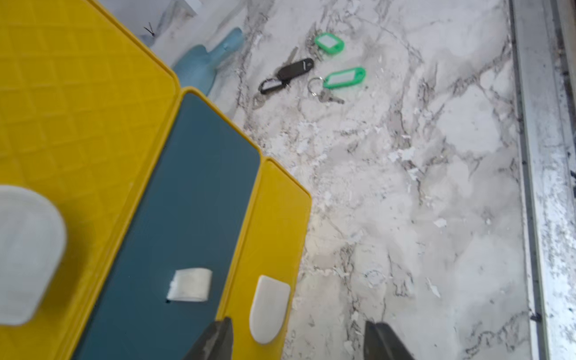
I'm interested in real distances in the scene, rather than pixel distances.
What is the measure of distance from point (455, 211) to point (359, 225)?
0.07 m

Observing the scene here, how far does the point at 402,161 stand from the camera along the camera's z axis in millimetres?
236

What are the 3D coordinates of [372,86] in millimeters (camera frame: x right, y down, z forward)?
(82, -85, 282)

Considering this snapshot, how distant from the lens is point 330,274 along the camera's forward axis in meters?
0.23

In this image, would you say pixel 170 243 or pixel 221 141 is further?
pixel 221 141

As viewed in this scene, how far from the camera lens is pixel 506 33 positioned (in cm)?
23.2

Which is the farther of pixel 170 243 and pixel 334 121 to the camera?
pixel 334 121

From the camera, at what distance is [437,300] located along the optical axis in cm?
18.7

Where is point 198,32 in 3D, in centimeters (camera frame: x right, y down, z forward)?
(-15.8, -24.6, 52.0)

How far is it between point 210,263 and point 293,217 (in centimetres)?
8.4

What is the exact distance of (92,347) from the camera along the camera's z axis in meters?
0.12

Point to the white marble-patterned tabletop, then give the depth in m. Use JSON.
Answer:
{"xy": [416, 169], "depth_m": 0.227}

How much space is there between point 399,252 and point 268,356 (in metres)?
0.11

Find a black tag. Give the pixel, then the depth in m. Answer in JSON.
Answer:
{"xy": [293, 70], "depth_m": 0.347}

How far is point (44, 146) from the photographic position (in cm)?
10.7

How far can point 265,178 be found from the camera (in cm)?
20.6

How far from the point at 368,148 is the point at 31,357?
233mm

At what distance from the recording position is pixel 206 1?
22.09 inches

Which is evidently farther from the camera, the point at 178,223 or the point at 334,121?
the point at 334,121
